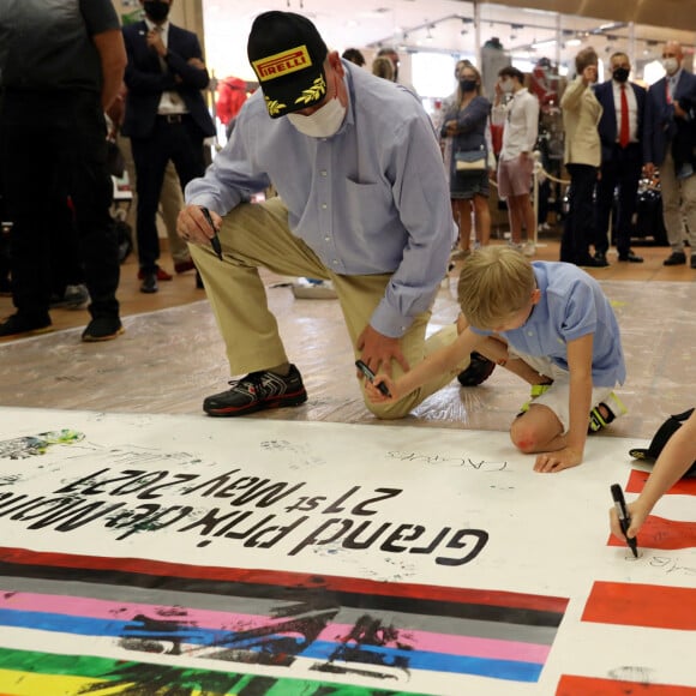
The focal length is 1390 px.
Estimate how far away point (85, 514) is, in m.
3.077
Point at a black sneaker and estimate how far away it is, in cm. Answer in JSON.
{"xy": [258, 394], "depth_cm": 385.6}
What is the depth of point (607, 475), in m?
3.157
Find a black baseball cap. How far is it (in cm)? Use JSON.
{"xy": [287, 61], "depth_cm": 330.9}
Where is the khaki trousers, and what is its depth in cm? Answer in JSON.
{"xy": [295, 258], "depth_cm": 388.8}
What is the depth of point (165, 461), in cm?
339.4
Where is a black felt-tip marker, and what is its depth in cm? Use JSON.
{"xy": [624, 517], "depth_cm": 270.4}
